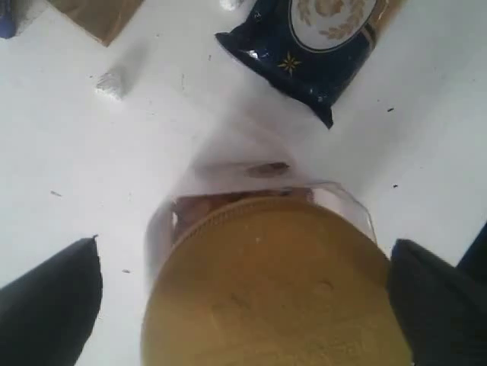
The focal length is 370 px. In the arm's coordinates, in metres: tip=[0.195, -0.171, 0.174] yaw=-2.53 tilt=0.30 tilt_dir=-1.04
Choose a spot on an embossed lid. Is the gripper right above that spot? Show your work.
Embossed lid: at (272, 281)
Going straight down, the gripper lands at: (247, 266)
Offset right in the image: about 0.008 m
Offset up in the image: about -0.004 m
Image right, in the arm's axes = (cos(yaw), sin(yaw)) = (cos(-2.53), sin(-2.53)) = (-0.819, -0.574)
Image up, in the arm's axes = (-sin(yaw), cos(yaw)) = (0.574, -0.819)
Move = offset right * image right + offset up * image up = 0.008 * (-0.819, -0.574) + (-0.004) * (0.574, -0.819) = (-0.009, -0.001) m
New position = tip + move = (0.195, -0.171) + (-0.009, -0.001) = (0.186, -0.172) m
Length of the move = sqrt((-0.009)^2 + (-0.001)^2) = 0.009 m
Lined up (within 0.02 m)? 0.009 < 0.02, so yes
